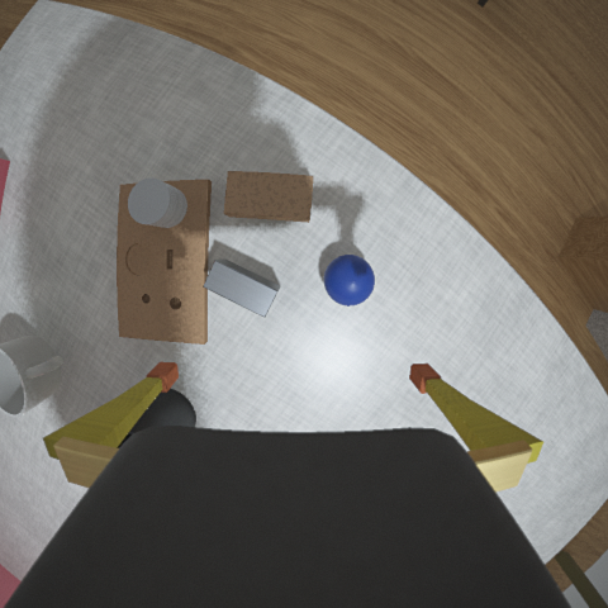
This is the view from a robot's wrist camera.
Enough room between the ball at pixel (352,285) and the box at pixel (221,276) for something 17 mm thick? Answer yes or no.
yes

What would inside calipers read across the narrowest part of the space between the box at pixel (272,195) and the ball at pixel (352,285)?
35 mm

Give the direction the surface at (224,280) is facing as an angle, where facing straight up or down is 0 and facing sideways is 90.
0 deg

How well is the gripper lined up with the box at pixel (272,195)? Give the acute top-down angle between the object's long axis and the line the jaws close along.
5 deg

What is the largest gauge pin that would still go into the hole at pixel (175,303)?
11 mm

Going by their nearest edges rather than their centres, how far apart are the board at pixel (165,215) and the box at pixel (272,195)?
17 mm

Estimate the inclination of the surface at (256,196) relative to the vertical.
90 deg

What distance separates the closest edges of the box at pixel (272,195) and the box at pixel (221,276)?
35 mm

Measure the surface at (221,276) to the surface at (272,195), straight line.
71 mm

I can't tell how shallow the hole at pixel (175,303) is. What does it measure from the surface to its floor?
9 mm

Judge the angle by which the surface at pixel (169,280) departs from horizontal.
0 deg

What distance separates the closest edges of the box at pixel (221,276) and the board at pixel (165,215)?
6 mm

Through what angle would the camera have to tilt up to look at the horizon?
81 deg

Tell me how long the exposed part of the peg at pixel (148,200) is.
39 mm

